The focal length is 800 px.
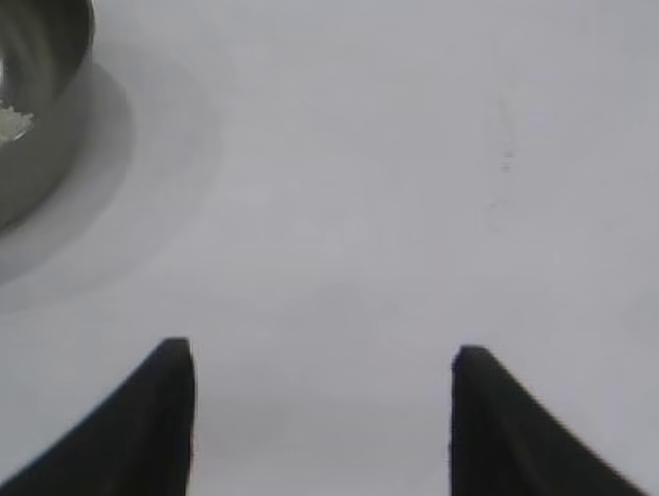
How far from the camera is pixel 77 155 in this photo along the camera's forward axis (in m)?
0.48

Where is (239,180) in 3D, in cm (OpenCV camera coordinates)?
(-5.3, -3.9, 46.2)

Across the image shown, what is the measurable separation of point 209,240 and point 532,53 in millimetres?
245

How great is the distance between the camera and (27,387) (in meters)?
0.39

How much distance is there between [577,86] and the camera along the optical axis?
49.3 centimetres

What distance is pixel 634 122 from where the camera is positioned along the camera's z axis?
1.542ft

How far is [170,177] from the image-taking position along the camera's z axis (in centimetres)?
46.7

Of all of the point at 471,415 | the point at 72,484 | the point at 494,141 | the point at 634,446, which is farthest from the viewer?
the point at 494,141

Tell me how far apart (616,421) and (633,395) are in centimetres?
1.6

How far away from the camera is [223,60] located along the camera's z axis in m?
0.53

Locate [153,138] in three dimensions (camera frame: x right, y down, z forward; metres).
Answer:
(-0.108, -0.068, 0.488)

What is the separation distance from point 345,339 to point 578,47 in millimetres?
263

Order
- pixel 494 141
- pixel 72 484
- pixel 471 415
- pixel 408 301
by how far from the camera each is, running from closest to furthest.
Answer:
1. pixel 72 484
2. pixel 471 415
3. pixel 408 301
4. pixel 494 141

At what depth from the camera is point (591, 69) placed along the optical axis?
19.73 inches

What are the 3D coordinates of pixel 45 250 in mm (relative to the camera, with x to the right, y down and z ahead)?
(-155, 1, 439)

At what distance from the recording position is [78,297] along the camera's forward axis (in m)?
0.42

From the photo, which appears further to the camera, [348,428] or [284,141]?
[284,141]

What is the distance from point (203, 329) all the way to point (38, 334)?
83mm

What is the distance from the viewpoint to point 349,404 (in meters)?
0.37

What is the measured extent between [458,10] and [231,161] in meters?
0.20

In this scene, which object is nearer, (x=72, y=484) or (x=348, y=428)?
(x=72, y=484)

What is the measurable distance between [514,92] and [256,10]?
0.20 m

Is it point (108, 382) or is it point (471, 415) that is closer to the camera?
point (471, 415)
